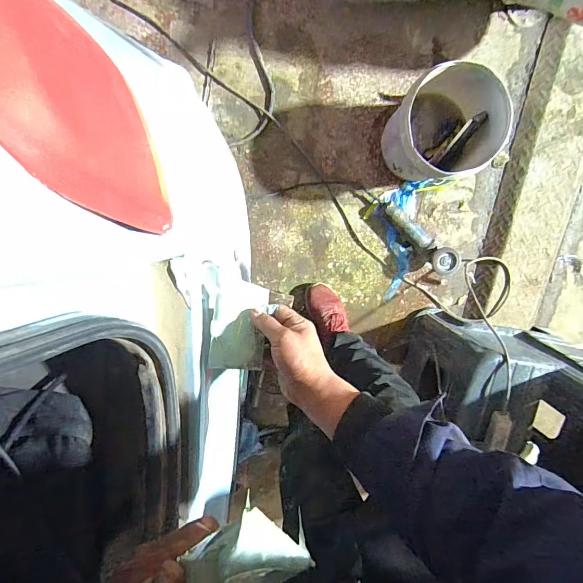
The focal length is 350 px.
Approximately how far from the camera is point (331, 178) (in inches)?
43.16

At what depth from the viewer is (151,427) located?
452mm

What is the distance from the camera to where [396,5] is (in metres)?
1.013

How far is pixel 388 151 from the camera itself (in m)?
1.035

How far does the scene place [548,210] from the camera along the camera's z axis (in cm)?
112.7

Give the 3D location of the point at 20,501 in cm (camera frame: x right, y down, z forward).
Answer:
(-38.1, 29.5, 50.2)

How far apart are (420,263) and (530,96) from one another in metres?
0.591

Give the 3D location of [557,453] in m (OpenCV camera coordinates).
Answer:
(0.902, 0.550, 1.194)

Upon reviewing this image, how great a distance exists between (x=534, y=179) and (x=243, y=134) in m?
0.915

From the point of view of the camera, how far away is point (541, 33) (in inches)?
40.54

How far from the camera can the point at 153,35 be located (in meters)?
0.974

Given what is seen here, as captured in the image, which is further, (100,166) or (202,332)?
(202,332)

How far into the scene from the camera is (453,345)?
98.0 centimetres

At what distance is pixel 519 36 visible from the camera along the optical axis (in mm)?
1035

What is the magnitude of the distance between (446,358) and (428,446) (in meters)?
0.694

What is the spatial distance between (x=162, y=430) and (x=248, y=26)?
1.056m

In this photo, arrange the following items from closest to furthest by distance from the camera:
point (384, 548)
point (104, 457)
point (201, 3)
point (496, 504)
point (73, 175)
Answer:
point (73, 175) → point (496, 504) → point (384, 548) → point (104, 457) → point (201, 3)

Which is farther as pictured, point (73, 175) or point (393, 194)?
point (393, 194)

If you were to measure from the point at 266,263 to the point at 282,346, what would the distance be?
702 mm

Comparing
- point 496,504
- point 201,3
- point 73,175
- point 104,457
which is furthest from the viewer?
point 201,3

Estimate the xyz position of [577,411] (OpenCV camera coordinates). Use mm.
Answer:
(694, 291, 853)

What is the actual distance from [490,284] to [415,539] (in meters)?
1.023

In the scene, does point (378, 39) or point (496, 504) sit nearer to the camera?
point (496, 504)
